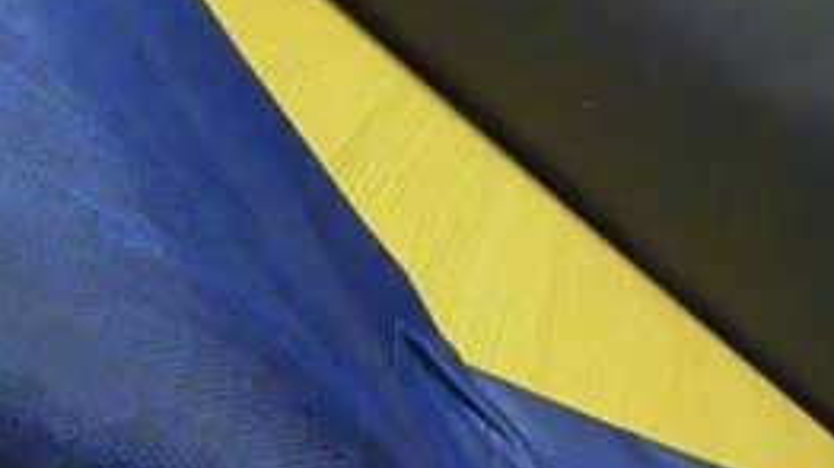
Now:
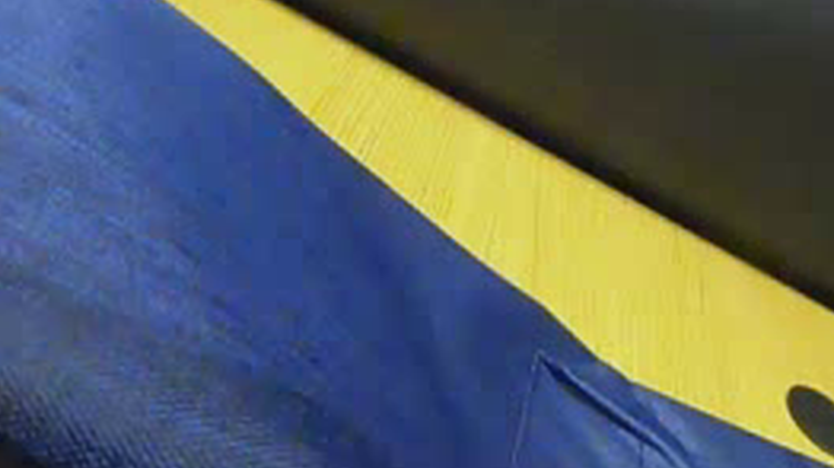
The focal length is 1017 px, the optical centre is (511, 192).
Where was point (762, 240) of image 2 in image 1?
[754, 336]
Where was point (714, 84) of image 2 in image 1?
[747, 176]
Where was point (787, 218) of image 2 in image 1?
[784, 319]
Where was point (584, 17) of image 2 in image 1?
[637, 87]
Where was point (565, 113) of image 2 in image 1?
[594, 177]
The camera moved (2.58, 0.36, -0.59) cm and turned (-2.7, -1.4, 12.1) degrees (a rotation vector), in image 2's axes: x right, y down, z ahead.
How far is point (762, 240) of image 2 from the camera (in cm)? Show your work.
Match in image 1: (754, 336)
Lens distortion: too large to triangulate
Depth ≈ 64.2 cm
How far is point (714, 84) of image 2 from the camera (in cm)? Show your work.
Match in image 1: (747, 176)
Lens distortion: too large to triangulate
Depth ≈ 58.5 cm
